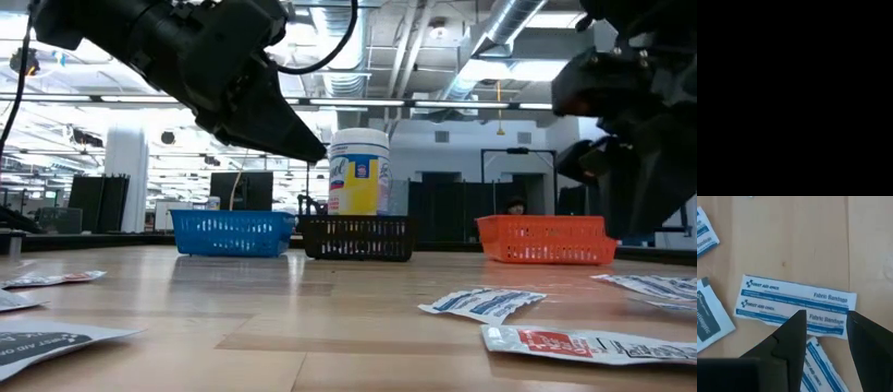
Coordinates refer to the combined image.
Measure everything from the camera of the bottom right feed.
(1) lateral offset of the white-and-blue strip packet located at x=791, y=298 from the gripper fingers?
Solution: Left by 1 inch
